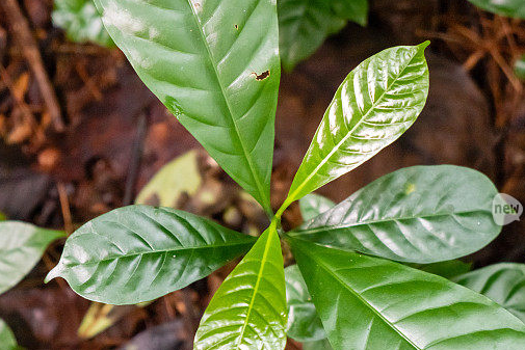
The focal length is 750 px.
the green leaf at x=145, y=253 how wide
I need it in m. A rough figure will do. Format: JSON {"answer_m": 0.04}
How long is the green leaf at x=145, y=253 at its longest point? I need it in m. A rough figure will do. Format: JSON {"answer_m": 0.09}
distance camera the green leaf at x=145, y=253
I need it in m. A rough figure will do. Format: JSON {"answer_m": 0.31}
